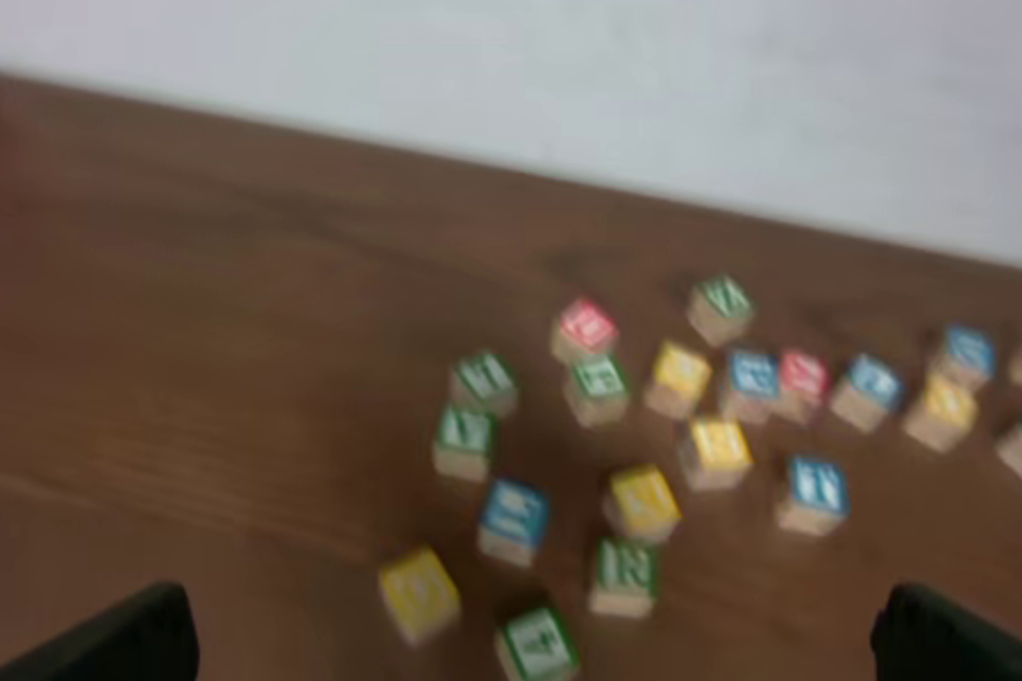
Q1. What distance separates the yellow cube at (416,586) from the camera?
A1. approx. 37.3 cm

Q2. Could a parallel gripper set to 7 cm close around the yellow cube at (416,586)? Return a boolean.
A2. true

